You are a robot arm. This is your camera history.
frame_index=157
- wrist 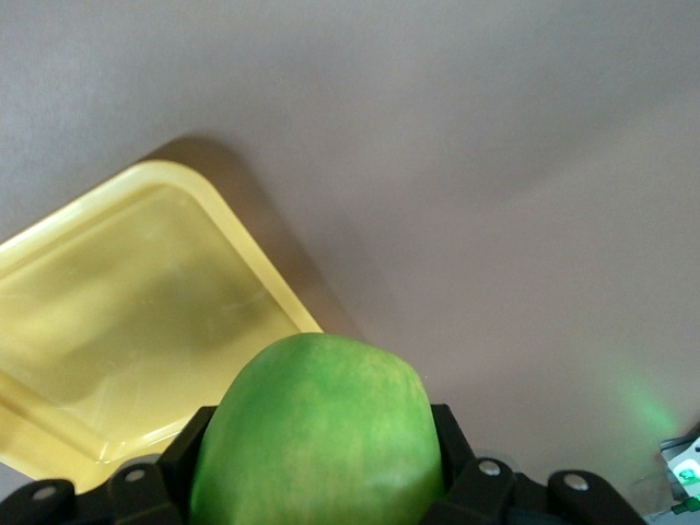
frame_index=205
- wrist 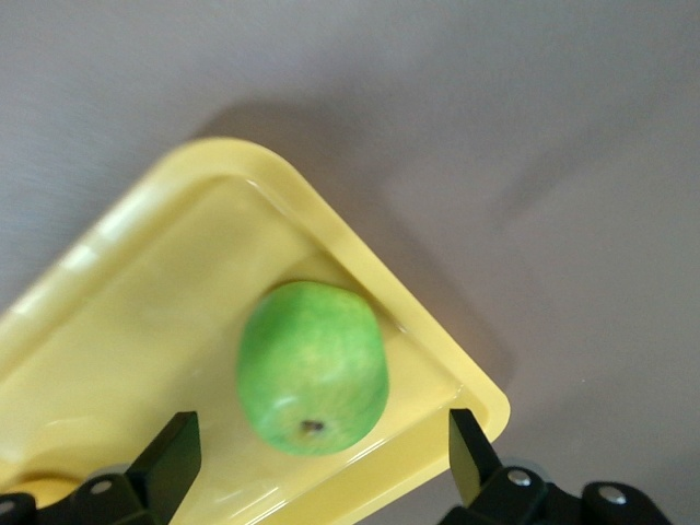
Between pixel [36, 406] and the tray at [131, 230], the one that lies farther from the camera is pixel [36, 406].
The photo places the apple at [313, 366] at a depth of 18.7 cm.
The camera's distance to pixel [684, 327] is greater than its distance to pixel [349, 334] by 10.0 cm.
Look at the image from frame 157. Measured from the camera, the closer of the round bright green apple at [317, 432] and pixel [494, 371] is the round bright green apple at [317, 432].
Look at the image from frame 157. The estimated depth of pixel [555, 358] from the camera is 41.8 cm.
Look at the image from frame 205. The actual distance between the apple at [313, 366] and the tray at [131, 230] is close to 9.8 cm.
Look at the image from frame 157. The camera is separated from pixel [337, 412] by 10.9 cm.
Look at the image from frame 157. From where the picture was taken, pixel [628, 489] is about 58.3 cm away.
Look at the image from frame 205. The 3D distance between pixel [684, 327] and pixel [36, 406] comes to 43.2 cm.
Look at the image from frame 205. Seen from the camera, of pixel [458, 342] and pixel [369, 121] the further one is pixel [458, 342].
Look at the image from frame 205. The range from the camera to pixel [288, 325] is 19.8 cm.
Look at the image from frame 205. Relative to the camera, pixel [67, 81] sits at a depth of 17.2 cm.
